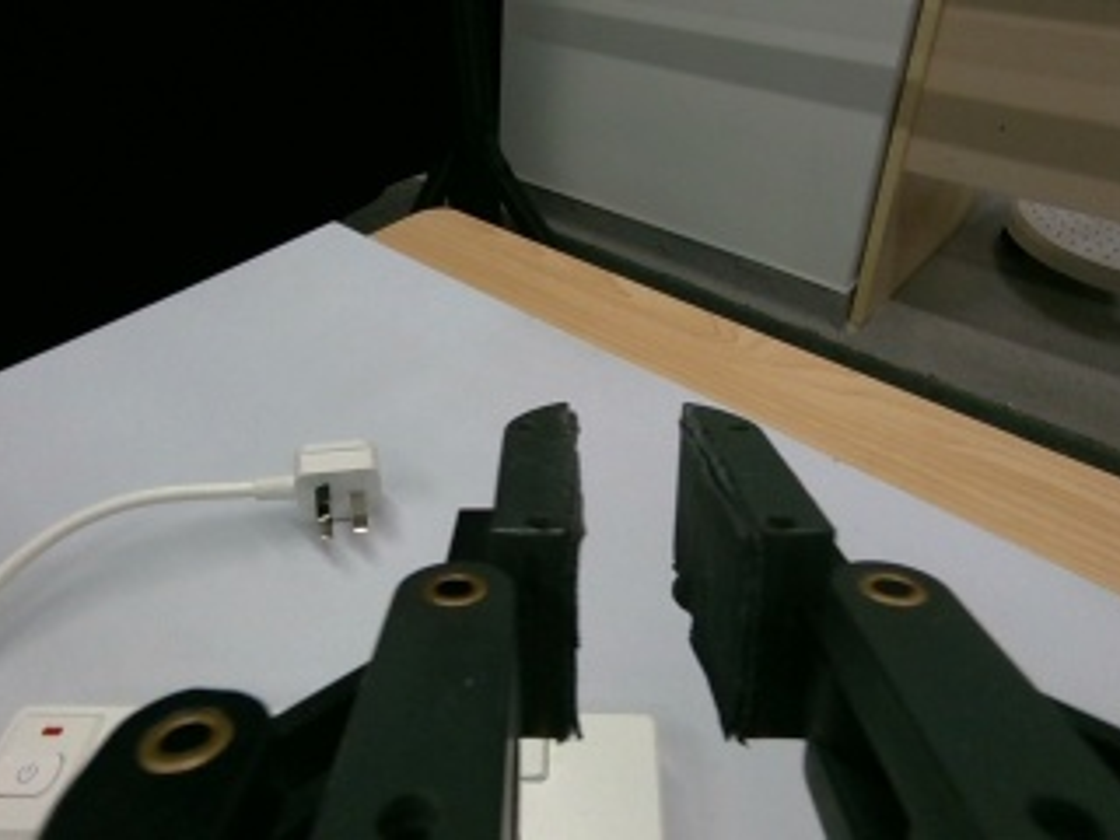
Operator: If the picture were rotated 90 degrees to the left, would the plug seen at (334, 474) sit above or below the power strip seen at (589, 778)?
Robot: below
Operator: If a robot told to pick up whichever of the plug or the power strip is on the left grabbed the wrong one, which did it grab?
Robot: the power strip
